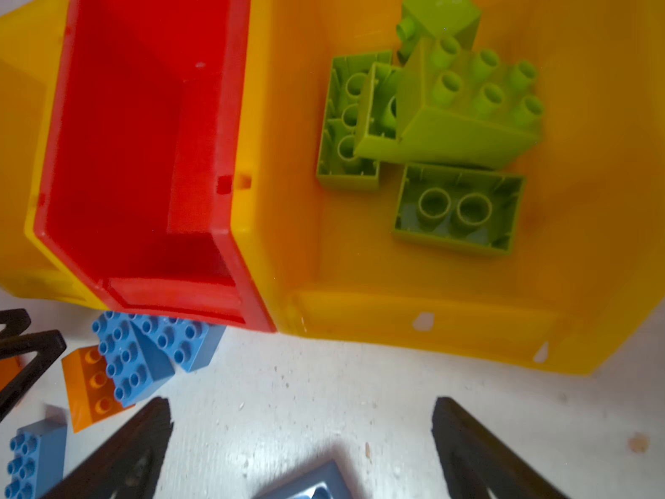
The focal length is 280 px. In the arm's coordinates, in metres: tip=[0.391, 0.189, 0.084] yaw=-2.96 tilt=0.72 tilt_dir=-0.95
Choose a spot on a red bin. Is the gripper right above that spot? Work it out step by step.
Red bin: pixel (171, 301)
Going straight down, the gripper lands at: (347, 371)
Error right in the image ≈ -0.093 m
Error up in the image ≈ 0.035 m
Image right, in the arm's axes = (cos(yaw), sin(yaw)) = (cos(-2.96), sin(-2.96)) = (-0.984, -0.181)
Image up, in the arm's axes = (-sin(yaw), cos(yaw)) = (0.181, -0.984)
Move = error right * image right + error up * image up = -0.093 * (-0.984, -0.181) + 0.035 * (0.181, -0.984) = (0.098, -0.018) m
Goal = tip + move = (0.391, 0.189) + (0.098, -0.018) = (0.489, 0.171) m
Length of the move = sqrt(0.098^2 + (-0.018)^2) = 0.100 m
Lined up (within 0.02 m)? 0.100 >= 0.02, so no
